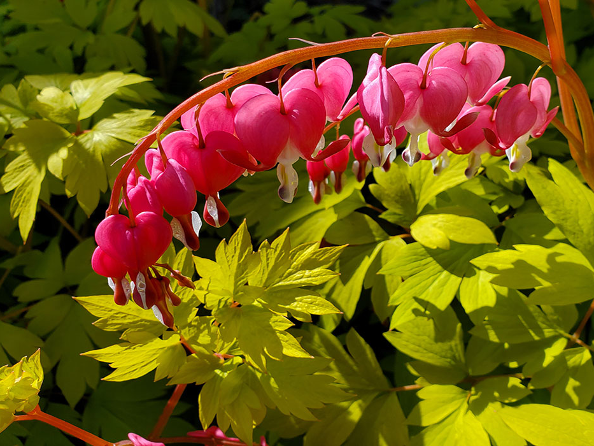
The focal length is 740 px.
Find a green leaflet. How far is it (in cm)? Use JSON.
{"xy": [544, 273], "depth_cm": 26.8}
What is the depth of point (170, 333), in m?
0.261
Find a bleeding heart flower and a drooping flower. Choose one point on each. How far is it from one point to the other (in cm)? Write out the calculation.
Bleeding heart flower: pixel (282, 132), depth: about 19.5 cm
Drooping flower: pixel (380, 109), depth: about 19.4 cm
Difference across the image: about 2.6 cm
Depth difference = 19.5 - 19.4 = 0.1 cm
Straight-line distance = sqrt(difference across the image^2 + depth difference^2) = sqrt(2.6^2 + 0.1^2) = 2.6 cm
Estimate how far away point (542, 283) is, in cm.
26.6
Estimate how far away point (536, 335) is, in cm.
27.8
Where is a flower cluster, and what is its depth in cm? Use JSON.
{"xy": [299, 134], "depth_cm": 19.8}
